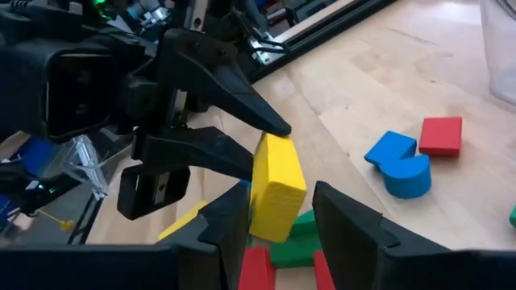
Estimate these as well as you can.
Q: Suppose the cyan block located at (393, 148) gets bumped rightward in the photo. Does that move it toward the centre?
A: No
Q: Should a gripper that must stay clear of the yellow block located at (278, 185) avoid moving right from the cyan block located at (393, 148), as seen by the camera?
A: No
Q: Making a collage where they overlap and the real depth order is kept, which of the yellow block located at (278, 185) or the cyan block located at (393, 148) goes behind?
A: The cyan block
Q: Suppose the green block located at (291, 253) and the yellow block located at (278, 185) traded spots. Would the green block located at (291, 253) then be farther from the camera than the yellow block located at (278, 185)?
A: No
